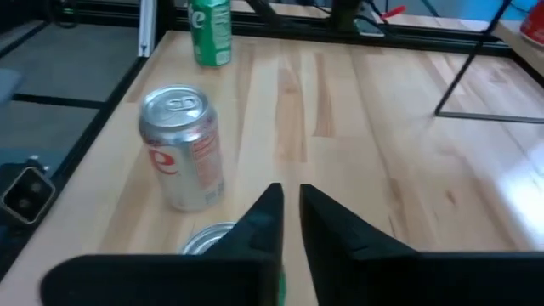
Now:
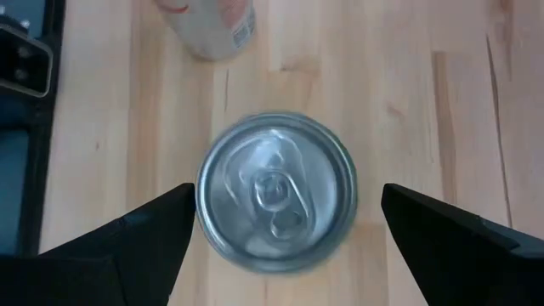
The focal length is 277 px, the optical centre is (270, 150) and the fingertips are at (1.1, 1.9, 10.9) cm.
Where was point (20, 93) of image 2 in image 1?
[14, 218]
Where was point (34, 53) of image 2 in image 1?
[42, 188]
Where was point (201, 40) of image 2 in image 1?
[179, 195]
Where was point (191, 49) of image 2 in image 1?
[170, 202]
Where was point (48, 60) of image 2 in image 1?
[49, 196]
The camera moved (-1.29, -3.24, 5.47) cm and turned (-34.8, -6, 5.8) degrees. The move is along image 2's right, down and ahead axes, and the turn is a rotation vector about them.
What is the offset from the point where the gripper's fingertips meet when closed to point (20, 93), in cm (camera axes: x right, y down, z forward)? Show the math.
Same point in image 1: (14, 218)
Lens distortion: small
With the camera's turn undone = (14, 218) rotated by (34.8, 6, -5.8) degrees = (59, 69)
Parallax in x = 59 - 20 = 39 px
Pixels from centre = 59 - 270 = -211 px
Depth = (focal length * move right - pixels from centre * move ahead) / parallax = (277 * (-1.29) - (-211) * 5.47) / 39 = (-357.33 - (-1154.17)) / 39 = 796.84 / 39 = 20.4 cm
Right of the camera ≈ -18.6 cm
Down from the camera ≈ -4.2 cm
Offset = (right, down, depth) - fingertips = (-18.6, -4.2, 20.4) - (1.1, 1.9, 10.9) = (-19.7, -6.1, 9.5) cm
Would closing now pinch that exact spot? no
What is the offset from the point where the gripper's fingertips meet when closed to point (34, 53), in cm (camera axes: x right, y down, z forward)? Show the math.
Same point in image 1: (42, 188)
Lens distortion: small
With the camera's turn undone = (42, 188) rotated by (34.8, 6, -5.8) degrees = (68, 37)
Parallax in x = 68 - 34 = 34 px
Pixels from centre = 68 - 270 = -202 px
Depth = (focal length * move right - pixels from centre * move ahead) / parallax = (277 * (-1.29) - (-202) * 5.47) / 34 = (-357.33 - (-1104.94)) / 34 = 747.61 / 34 = 22.0 cm
Right of the camera ≈ -19.0 cm
Down from the camera ≈ -7.8 cm
Offset = (right, down, depth) - fingertips = (-19.0, -7.8, 22.0) - (1.1, 1.9, 10.9) = (-20.1, -9.7, 11.1) cm
Would closing now pinch that exact spot? no
